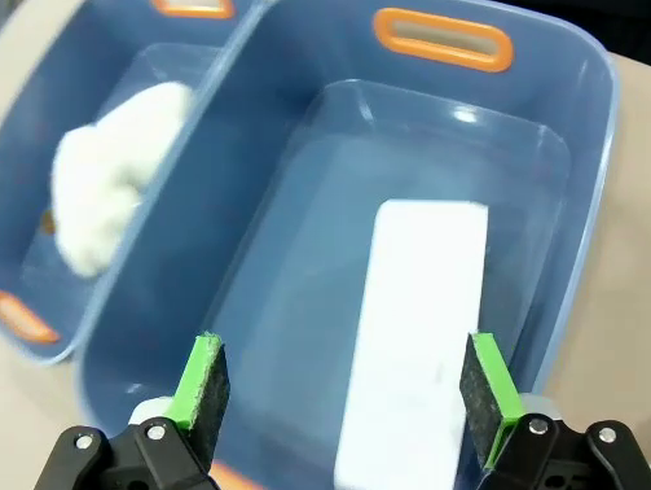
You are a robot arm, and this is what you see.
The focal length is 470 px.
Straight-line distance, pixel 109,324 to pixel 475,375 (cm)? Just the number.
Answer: 18.0
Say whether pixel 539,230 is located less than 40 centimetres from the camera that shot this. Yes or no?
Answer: Yes
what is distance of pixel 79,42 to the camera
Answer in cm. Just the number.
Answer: 33.9
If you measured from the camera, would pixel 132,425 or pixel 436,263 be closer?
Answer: pixel 132,425
